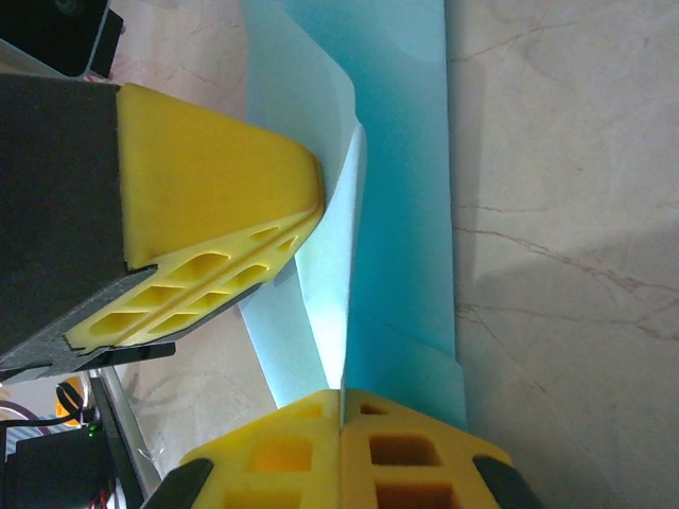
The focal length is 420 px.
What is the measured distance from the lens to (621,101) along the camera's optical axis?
60mm

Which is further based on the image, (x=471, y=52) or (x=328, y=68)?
(x=328, y=68)

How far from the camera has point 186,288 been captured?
0.289 ft

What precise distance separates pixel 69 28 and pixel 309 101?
77mm

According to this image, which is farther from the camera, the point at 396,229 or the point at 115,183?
the point at 396,229

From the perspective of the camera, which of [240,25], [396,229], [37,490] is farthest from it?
[37,490]

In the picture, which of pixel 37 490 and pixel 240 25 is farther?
pixel 37 490

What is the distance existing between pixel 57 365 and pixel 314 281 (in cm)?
6.1

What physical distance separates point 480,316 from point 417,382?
0.065 ft

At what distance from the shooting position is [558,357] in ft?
0.217

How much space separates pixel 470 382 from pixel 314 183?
0.166ft

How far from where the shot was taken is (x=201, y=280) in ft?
0.286

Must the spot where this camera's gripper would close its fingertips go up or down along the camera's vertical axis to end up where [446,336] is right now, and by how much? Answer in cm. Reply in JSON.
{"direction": "up", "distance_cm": 1.9}

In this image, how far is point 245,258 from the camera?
8.9 centimetres

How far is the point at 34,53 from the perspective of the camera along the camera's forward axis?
11.7 cm

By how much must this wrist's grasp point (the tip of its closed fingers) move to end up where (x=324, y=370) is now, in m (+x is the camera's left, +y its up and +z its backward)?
(0.004, 0.005, -0.017)

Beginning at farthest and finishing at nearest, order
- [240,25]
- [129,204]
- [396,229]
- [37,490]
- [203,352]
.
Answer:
[37,490], [203,352], [240,25], [396,229], [129,204]

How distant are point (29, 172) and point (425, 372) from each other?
83 mm

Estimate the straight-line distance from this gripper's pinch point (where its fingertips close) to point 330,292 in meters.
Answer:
0.028

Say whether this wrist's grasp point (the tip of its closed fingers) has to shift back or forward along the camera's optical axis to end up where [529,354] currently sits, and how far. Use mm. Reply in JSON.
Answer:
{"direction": "back", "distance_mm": 23}

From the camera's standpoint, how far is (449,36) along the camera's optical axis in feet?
0.276

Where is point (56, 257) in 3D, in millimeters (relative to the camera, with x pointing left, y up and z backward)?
(48, 0, -71)

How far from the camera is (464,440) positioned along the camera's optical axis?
6.8 centimetres

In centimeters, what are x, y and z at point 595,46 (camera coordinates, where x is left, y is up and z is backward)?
(-4.0, 3.2, -6.3)

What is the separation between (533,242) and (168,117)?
0.222 feet

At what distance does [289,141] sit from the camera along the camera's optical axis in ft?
0.285

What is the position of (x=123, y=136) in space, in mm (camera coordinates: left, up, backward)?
(37, 21, -72)
